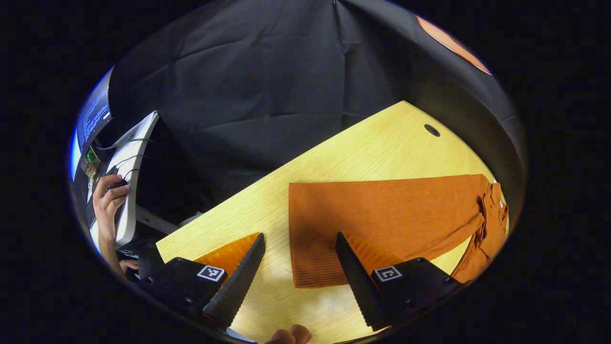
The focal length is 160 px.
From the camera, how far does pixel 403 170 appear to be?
8.01 inches

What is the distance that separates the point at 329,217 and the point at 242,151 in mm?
577

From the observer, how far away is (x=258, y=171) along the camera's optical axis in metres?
0.732

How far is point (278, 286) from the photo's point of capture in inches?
4.16

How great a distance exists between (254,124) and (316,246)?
0.537 meters

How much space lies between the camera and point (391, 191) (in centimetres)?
17.7

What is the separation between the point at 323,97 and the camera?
483mm

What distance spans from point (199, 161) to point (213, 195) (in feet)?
1.031

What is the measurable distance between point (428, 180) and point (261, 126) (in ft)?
1.834

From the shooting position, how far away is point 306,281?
109 millimetres

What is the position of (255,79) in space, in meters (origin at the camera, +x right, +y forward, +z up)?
(-0.160, 0.387, 0.360)

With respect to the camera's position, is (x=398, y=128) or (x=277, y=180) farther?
(x=398, y=128)

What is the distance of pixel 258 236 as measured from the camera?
127mm

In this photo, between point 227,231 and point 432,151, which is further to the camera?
point 432,151

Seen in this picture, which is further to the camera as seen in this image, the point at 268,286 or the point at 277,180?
the point at 277,180

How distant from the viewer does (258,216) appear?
0.150 meters

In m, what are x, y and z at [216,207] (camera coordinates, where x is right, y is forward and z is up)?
(-0.099, 0.150, -0.040)
